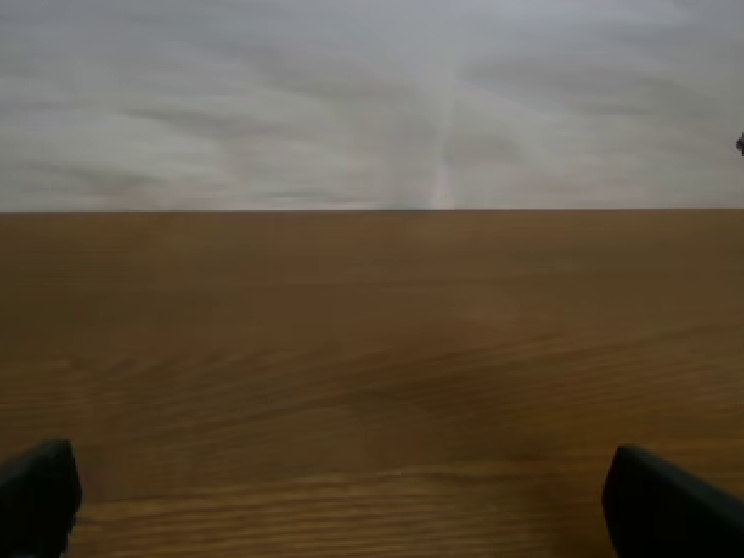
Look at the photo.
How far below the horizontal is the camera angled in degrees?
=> ~29 degrees
